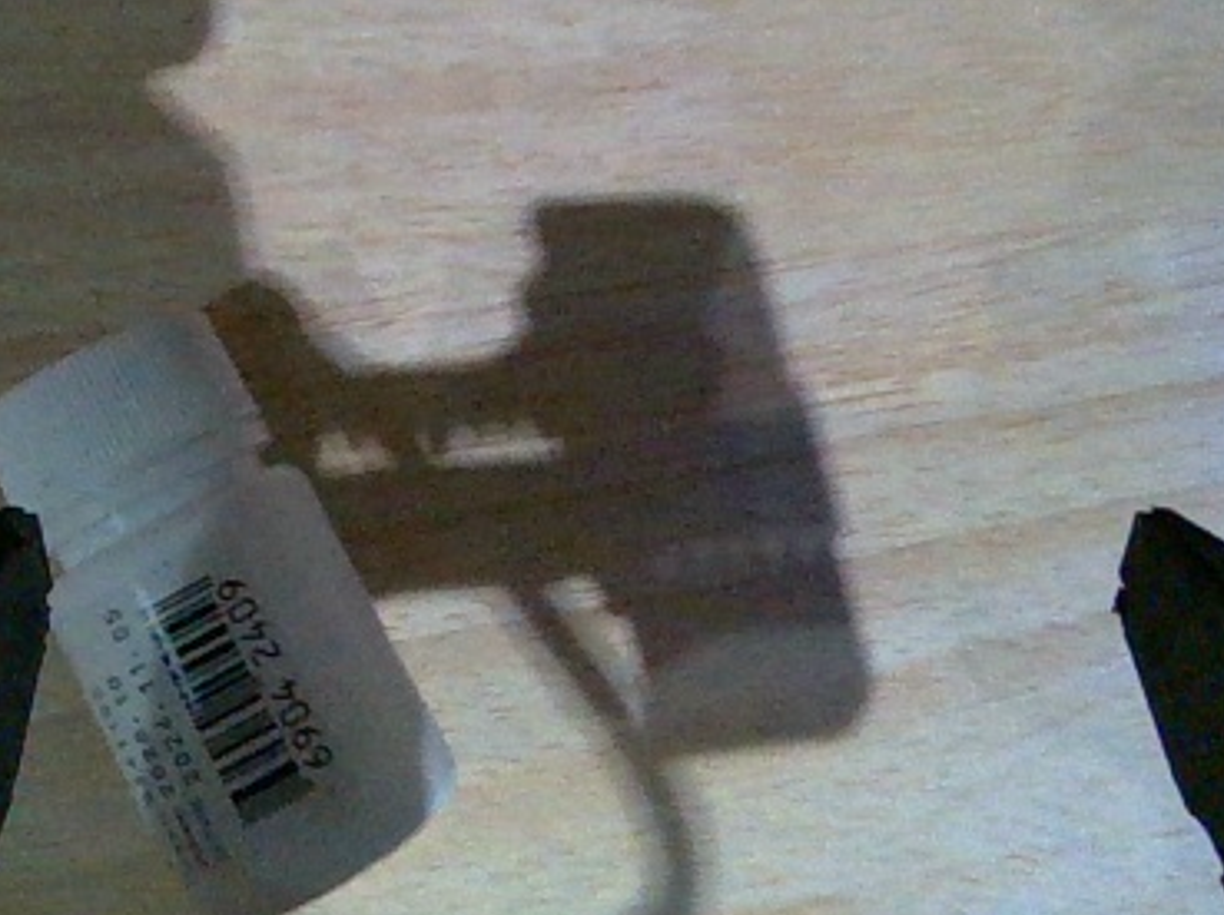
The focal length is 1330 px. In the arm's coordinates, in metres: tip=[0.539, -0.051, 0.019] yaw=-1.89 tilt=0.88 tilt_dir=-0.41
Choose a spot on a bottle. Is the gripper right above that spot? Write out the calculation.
Bottle: at (220, 664)
Where the gripper would land: (472, 622)
Gap right in the picture ≈ -0.027 m
Gap up in the picture ≈ -0.008 m
Picture right, in the arm's axes = (cos(yaw), sin(yaw)) = (cos(-1.89), sin(-1.89)) = (-0.314, -0.949)
Picture up, in the arm's axes = (-sin(yaw), cos(yaw)) = (0.949, -0.314)
Move = gap right × picture right + gap up × picture up = -0.027 × (-0.314, -0.949) + (-0.008) × (0.949, -0.314) = (0.001, 0.028) m
New position = tip + move = (0.539, -0.051) + (0.001, 0.028) = (0.540, -0.023) m
Distance to move = √(0.001² + 0.028²) = 0.028 m
Lined up (within 0.02 m)? 0.028 ≥ 0.02, so no
